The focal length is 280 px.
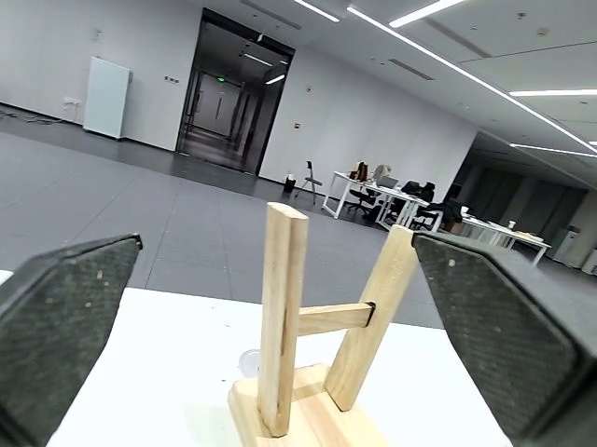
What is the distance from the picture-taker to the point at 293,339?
0.784 ft

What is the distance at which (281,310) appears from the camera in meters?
0.228

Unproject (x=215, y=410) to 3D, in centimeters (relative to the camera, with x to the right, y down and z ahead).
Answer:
(-8.3, 18.6, 29.8)

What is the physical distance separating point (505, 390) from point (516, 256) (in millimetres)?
30

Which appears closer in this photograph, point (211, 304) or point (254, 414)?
point (254, 414)

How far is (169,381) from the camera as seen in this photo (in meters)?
0.313

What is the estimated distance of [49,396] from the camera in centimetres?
6.1

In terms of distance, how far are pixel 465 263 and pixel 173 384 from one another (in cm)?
33.8

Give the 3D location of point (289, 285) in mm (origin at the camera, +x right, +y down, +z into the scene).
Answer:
(-4, 40, 221)

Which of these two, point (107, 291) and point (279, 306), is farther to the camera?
point (279, 306)

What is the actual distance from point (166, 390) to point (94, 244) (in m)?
0.291

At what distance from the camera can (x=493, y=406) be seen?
64mm

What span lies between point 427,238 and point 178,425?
301mm

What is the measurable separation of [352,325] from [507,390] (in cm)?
23.2

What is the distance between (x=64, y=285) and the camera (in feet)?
0.211

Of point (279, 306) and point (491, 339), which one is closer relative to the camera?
point (491, 339)

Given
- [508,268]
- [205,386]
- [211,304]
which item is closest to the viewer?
[508,268]

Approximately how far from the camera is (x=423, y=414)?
1.309 feet

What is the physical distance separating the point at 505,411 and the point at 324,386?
33.4 cm

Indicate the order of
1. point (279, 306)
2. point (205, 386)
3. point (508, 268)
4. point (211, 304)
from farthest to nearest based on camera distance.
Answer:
point (211, 304), point (205, 386), point (279, 306), point (508, 268)

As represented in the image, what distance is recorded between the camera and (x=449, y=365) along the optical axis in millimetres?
541

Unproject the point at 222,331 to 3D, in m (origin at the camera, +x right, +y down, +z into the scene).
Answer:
(-0.104, 0.142, 0.412)

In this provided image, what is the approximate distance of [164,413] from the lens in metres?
0.280
